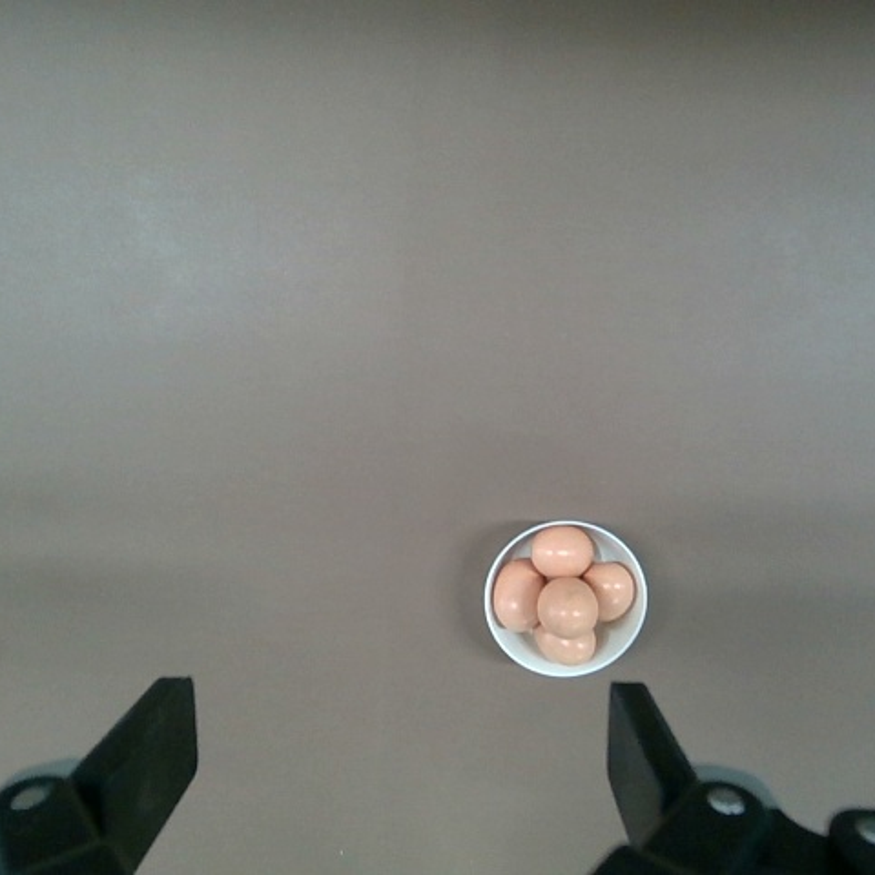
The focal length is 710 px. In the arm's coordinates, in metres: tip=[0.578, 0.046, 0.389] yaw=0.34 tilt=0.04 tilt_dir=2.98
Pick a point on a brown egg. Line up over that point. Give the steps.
Brown egg: at (615, 587)
Going straight down, the gripper lands at: (452, 468)
Gap right in the image ≈ 0.117 m
Gap up in the image ≈ -0.082 m
Image right, in the arm's axes = (cos(yaw), sin(yaw)) = (cos(0.34), sin(0.34)) = (0.943, 0.333)
Image up, in the arm's axes = (-sin(yaw), cos(yaw)) = (-0.333, 0.943)
Move = gap right × image right + gap up × image up = 0.117 × (0.943, 0.333) + (-0.082) × (-0.333, 0.943) = (0.138, -0.038) m
Target = tip + move = (0.578, 0.046) + (0.138, -0.038) = (0.716, 0.008) m
Distance to move = √(0.138² + (-0.038)²) = 0.143 m
Lined up before moving (within 0.02 m)? 0.143 ≥ 0.02, so no
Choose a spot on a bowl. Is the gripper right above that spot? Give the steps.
Bowl: at (615, 637)
Going straight down, the gripper lands at: (452, 468)
Gap right in the image ≈ 0.119 m
Gap up in the image ≈ -0.122 m
Image right, in the arm's axes = (cos(yaw), sin(yaw)) = (cos(0.34), sin(0.34)) = (0.943, 0.333)
Image up, in the arm's axes = (-sin(yaw), cos(yaw)) = (-0.333, 0.943)
Move = gap right × image right + gap up × image up = 0.119 × (0.943, 0.333) + (-0.122) × (-0.333, 0.943) = (0.153, -0.075) m
Target = tip + move = (0.578, 0.046) + (0.153, -0.075) = (0.731, -0.029) m
Distance to move = √(0.153² + (-0.075)²) = 0.170 m
Lined up (within 0.02 m)? 0.170 ≥ 0.02, so no
